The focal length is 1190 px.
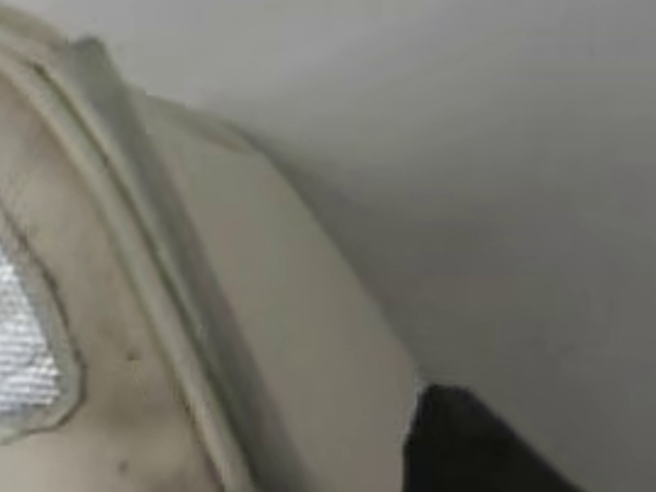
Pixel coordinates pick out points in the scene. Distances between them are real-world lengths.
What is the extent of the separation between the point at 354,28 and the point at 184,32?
4.0 centimetres

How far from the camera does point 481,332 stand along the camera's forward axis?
25.7cm

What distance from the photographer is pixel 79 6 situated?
27.8cm

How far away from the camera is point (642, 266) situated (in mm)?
249

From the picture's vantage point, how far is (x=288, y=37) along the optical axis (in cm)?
26.6

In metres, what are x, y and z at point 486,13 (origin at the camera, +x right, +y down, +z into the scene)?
(0.033, -0.049, 0.256)

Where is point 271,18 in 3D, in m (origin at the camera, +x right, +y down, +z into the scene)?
(-0.013, -0.051, 0.267)

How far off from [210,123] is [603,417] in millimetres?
103

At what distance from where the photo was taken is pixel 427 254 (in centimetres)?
25.9

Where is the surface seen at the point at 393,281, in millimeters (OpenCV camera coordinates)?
(14, 8, 261)

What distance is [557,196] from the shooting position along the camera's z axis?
25.3cm

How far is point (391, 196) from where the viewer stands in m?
0.26

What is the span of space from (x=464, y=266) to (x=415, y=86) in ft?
0.13

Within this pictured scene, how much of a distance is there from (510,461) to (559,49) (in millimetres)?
162

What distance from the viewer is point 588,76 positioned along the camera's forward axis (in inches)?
9.90

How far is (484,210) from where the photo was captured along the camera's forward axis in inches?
10.10
